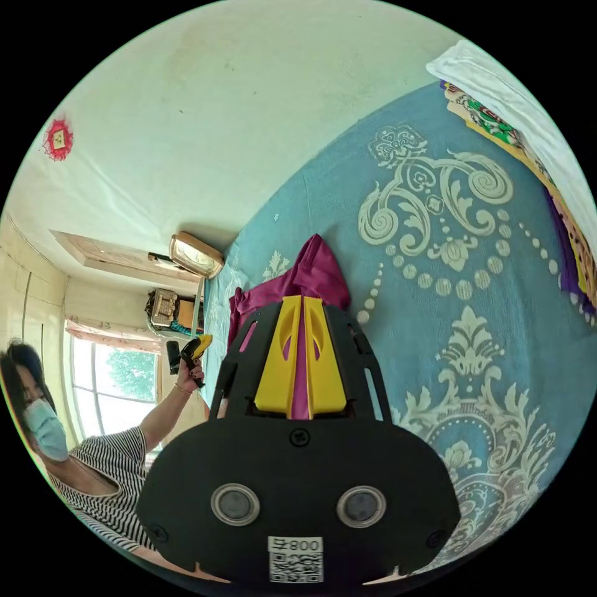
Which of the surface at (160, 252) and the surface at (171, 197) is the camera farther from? the surface at (160, 252)
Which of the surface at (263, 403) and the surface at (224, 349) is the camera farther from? the surface at (224, 349)
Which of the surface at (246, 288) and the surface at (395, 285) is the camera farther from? the surface at (246, 288)
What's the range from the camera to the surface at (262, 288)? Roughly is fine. 544 mm
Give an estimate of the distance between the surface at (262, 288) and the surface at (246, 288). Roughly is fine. 173 mm
